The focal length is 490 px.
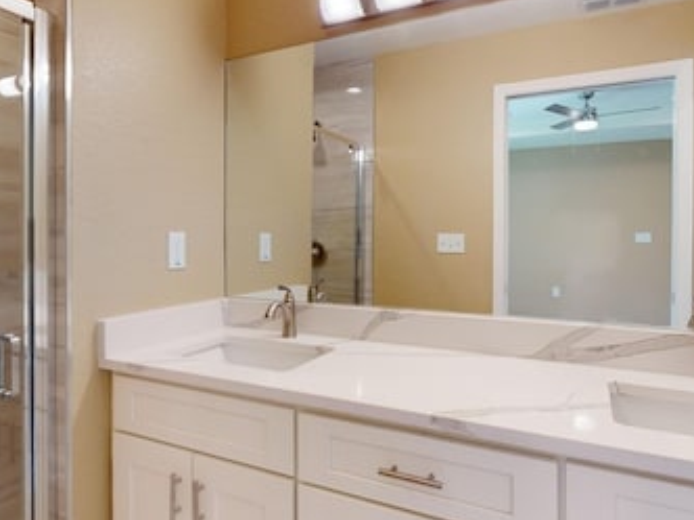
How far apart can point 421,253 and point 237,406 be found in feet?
2.54

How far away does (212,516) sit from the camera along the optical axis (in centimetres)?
124

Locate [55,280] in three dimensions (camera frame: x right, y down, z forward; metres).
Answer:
(-0.81, 0.06, 1.30)

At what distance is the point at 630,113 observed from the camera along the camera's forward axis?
4.53ft

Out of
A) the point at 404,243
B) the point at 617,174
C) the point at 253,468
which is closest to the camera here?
the point at 253,468

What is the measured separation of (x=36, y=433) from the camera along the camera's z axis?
4.42ft

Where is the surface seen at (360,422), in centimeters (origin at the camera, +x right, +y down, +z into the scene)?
(2, 34, 107)

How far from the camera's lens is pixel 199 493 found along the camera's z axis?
4.11ft

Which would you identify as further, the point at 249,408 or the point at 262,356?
the point at 262,356

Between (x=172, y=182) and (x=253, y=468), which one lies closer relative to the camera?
(x=253, y=468)

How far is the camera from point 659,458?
827 millimetres

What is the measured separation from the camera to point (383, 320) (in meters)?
1.66

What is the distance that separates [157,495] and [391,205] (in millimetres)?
1115

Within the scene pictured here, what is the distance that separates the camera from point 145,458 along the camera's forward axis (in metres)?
1.34

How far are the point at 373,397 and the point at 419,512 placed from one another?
23cm

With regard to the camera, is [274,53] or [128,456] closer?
[128,456]

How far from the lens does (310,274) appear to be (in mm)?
1806

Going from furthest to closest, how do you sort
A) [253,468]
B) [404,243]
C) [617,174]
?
[404,243] → [617,174] → [253,468]

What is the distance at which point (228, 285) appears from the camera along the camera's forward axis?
1.87 m

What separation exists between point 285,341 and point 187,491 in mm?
532

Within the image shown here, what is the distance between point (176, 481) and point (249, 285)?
77cm

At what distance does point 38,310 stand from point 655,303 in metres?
1.66

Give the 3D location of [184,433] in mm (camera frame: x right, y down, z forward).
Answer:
(-427, 448, 1277)
